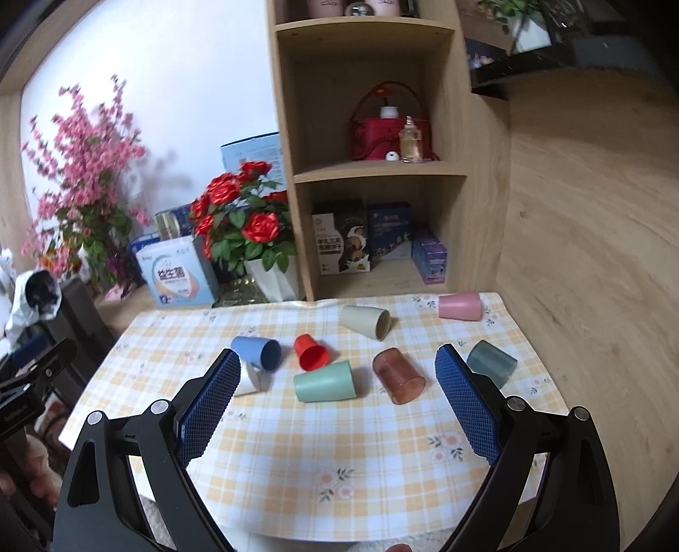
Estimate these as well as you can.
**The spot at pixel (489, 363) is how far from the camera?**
The depth is 411 millimeters.

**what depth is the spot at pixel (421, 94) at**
That's 665 millimeters.

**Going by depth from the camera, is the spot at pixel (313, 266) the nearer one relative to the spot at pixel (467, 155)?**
nope

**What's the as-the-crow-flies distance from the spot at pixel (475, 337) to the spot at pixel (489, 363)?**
Looks like 136 millimeters.

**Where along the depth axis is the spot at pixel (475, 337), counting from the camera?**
Looks like 539 millimeters.

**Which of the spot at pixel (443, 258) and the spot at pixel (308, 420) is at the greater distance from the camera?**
The spot at pixel (443, 258) is further away.

